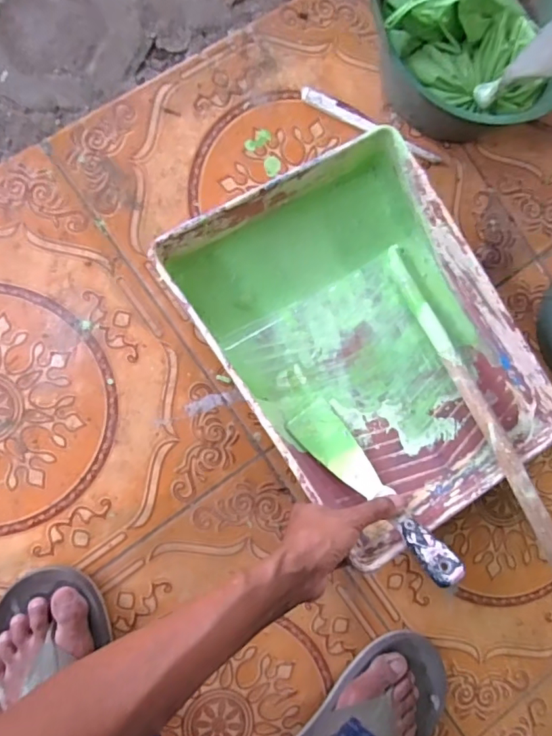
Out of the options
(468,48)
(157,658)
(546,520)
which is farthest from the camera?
(468,48)

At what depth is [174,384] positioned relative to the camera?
53.7cm

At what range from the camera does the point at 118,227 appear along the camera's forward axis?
1.838 ft

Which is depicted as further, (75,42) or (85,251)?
(75,42)

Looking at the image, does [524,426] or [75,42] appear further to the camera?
[75,42]

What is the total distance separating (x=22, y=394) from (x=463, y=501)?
451 millimetres

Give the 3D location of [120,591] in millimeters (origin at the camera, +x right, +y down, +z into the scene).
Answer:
(-159, 232, 496)

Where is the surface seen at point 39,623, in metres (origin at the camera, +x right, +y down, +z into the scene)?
(-0.224, 0.244, 0.456)

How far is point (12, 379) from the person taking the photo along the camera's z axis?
521 mm

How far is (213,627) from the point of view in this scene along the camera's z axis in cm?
30.7

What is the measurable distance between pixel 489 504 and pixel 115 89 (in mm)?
639

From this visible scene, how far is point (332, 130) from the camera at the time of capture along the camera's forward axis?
1.983 ft

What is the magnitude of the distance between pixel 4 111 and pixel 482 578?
743 mm

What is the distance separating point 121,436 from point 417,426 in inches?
12.05

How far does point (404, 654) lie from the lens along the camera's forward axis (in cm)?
49.6

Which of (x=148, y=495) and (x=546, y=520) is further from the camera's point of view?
(x=148, y=495)

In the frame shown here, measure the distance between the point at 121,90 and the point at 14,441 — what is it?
411 mm

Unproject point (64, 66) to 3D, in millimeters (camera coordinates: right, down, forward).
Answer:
(-233, -330, 609)

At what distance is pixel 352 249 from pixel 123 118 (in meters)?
0.283

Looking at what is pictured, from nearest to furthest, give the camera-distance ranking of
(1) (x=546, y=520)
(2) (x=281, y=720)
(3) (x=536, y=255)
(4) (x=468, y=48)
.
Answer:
(1) (x=546, y=520) < (2) (x=281, y=720) < (4) (x=468, y=48) < (3) (x=536, y=255)

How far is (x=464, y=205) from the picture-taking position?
61.1 cm

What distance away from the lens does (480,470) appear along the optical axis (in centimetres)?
47.9

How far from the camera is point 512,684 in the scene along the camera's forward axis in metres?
0.525
